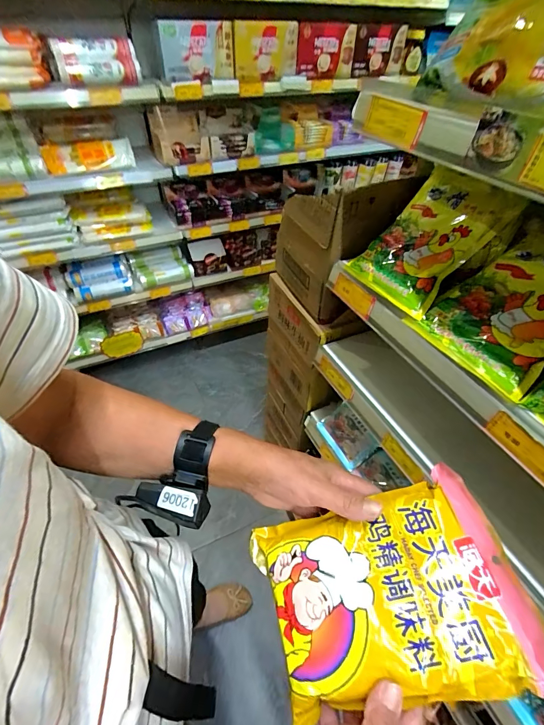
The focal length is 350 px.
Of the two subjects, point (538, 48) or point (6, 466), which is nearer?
point (6, 466)

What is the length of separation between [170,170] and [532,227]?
1.312m

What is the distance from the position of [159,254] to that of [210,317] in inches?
15.31

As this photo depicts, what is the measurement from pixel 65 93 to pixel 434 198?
48.65 inches

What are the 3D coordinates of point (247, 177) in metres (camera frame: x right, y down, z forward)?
(-0.116, -0.886, 1.672)

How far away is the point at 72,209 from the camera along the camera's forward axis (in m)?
1.351

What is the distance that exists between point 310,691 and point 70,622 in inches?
8.04

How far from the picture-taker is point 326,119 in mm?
1490

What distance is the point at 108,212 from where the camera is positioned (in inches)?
57.05

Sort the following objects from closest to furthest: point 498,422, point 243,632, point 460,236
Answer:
point 498,422, point 460,236, point 243,632

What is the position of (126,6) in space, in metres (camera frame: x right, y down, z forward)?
(-0.558, -1.367, 1.343)

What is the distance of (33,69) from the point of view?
3.604 ft

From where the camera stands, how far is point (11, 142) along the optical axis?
1280 mm

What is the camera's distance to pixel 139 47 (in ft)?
4.606

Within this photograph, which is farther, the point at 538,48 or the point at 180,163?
the point at 180,163

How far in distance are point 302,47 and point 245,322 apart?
1160 millimetres

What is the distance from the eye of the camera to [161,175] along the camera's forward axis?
1.368 meters

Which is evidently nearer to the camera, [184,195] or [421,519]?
[421,519]

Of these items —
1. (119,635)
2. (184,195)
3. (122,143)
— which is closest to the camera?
(119,635)

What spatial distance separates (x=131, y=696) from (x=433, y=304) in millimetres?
526

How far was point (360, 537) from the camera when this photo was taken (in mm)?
334

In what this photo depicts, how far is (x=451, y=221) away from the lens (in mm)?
507

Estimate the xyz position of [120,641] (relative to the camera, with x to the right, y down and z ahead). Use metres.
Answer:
(-0.102, 0.187, 0.235)
